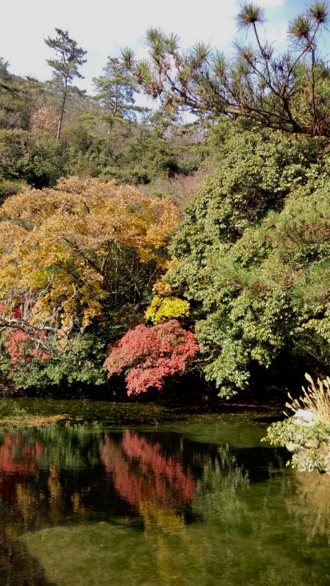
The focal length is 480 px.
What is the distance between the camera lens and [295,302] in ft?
16.2

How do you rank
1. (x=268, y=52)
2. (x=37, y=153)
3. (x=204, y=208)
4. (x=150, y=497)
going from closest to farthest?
(x=268, y=52)
(x=150, y=497)
(x=204, y=208)
(x=37, y=153)

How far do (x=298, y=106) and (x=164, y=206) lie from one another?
8.25m

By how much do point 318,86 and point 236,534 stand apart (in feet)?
14.5

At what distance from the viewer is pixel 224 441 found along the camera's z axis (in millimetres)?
8422

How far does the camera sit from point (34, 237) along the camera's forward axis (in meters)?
11.8

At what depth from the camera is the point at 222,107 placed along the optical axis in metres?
4.77

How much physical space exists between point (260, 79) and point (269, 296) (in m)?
4.05

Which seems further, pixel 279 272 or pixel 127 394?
pixel 127 394

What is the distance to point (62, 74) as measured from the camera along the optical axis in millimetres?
31266

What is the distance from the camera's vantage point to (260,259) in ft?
29.2

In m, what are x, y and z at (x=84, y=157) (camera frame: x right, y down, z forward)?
(-4.24, -7.20, 25.42)

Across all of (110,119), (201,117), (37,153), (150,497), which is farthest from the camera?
(110,119)

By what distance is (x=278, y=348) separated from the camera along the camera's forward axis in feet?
29.7

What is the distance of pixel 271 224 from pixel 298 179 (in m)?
4.78

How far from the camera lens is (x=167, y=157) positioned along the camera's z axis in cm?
2477

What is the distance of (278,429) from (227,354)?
124 inches

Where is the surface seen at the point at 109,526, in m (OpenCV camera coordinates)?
(-0.54, 2.27, 4.65)

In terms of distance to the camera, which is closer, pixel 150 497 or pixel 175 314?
pixel 150 497

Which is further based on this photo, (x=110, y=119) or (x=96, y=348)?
(x=110, y=119)

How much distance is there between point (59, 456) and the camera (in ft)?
23.9

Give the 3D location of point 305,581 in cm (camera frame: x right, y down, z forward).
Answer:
(107, 221, 366)

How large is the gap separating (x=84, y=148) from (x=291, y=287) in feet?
76.7
